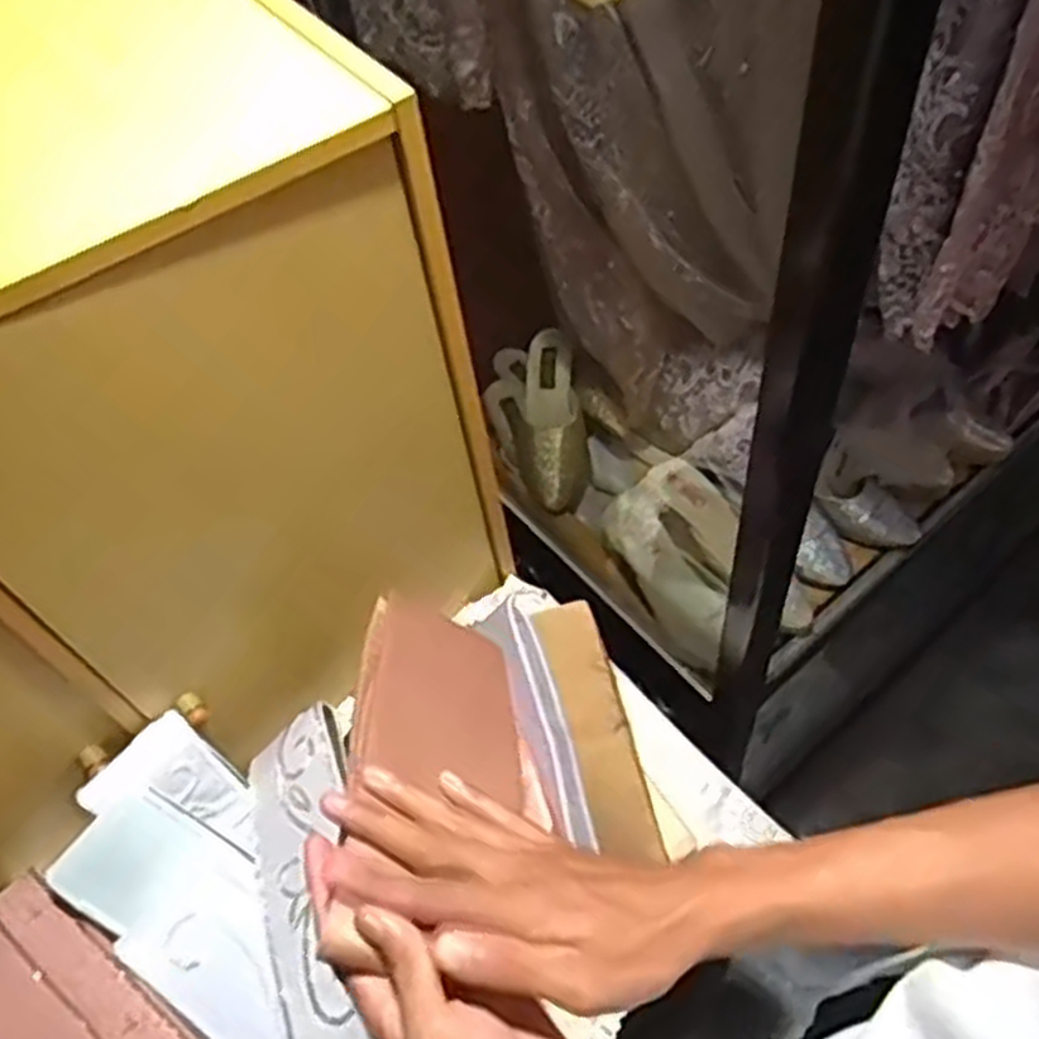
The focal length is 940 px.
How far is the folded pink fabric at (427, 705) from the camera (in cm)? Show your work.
Opposite edges: (430, 608), (430, 792)
Actual span: about 11.3 cm
Apparent span = 792 - 608 = 184 px
Distance from the camera = focal length * actual span / apparent span = 940 * 11.3 / 184 = 57.7 cm
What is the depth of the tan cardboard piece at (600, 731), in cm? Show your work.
Opposite edges: (560, 605), (634, 859)
Actual span: about 25.1 cm
Apparent span = sqrt((634 - 560)^2 + (859 - 605)^2) = 265 px
Distance from the camera = focal length * actual span / apparent span = 940 * 25.1 / 265 = 89.0 cm
